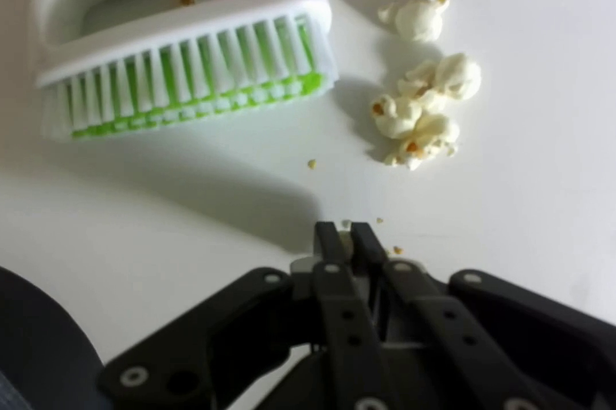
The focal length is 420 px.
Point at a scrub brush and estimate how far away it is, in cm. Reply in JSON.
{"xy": [227, 55], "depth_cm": 13.3}
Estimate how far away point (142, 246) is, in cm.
18.3
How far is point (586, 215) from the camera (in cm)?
17.6
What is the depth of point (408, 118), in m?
0.157
